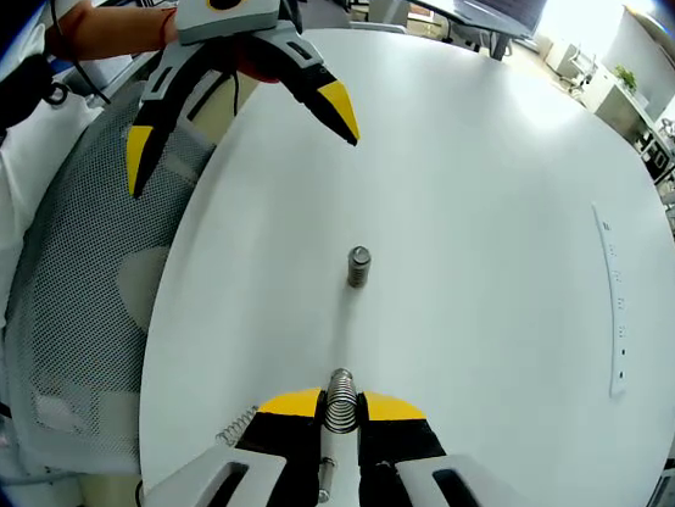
Which is closer to where the photo was taken from, the surface at (450, 240) or the surface at (366, 98)?
A: the surface at (366, 98)
B: the surface at (450, 240)
B
Work out which of the surface at (511, 117) and the surface at (254, 293) is closer to the camera.
A: the surface at (254, 293)
B: the surface at (511, 117)
A
Is the surface at (283, 307) nearer to the camera than the surface at (162, 191), or the other way round?
A: the surface at (162, 191)
B: the surface at (283, 307)
B
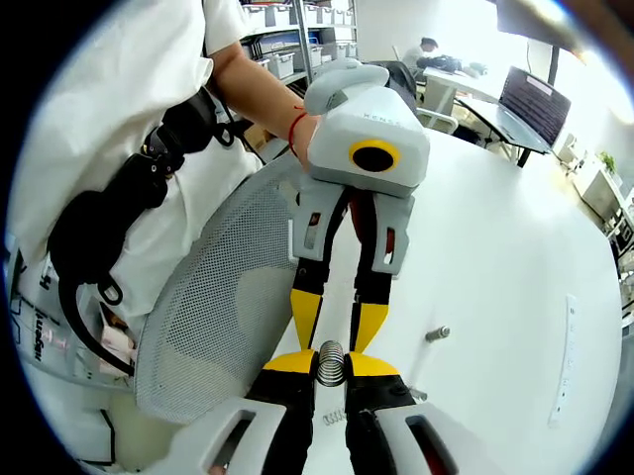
Which is closer to where the photo was taken from, the surface at (467, 189) or the surface at (274, 237)?
A: the surface at (274, 237)
B: the surface at (467, 189)
A
Work out which of the surface at (157, 247) and the surface at (271, 211) is closer to the camera.
A: the surface at (157, 247)
B: the surface at (271, 211)
A
Is the surface at (467, 242) nearer to the camera than the surface at (172, 395), or the other way round?
A: the surface at (172, 395)
B: the surface at (467, 242)
A
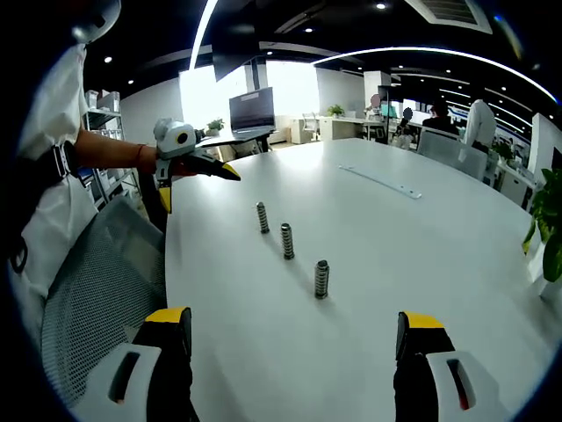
Which is closer to where the photo was taken from, the surface at (287, 129) or the surface at (424, 309)?
A: the surface at (287, 129)
B: the surface at (424, 309)
B
Work out which of the surface at (240, 291) and the surface at (148, 117) is closer to the camera.
A: the surface at (148, 117)
B: the surface at (240, 291)
B
Is the surface at (186, 92) nearer to the camera than the surface at (342, 378), or the other way round?
A: the surface at (186, 92)
B: the surface at (342, 378)
B
